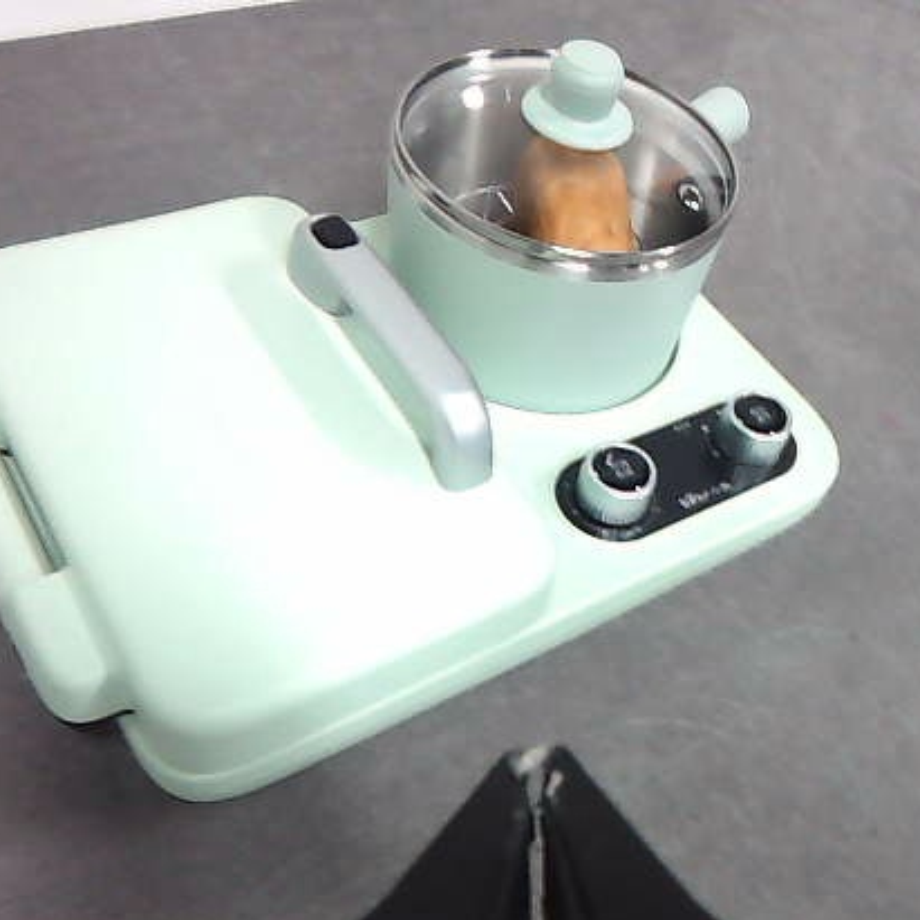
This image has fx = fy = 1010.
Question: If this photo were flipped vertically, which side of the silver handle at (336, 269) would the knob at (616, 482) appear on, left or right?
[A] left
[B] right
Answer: [B]

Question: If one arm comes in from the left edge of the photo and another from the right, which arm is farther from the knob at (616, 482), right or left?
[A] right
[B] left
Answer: [B]

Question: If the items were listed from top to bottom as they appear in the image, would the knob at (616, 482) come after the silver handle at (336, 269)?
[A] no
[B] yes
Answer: [B]

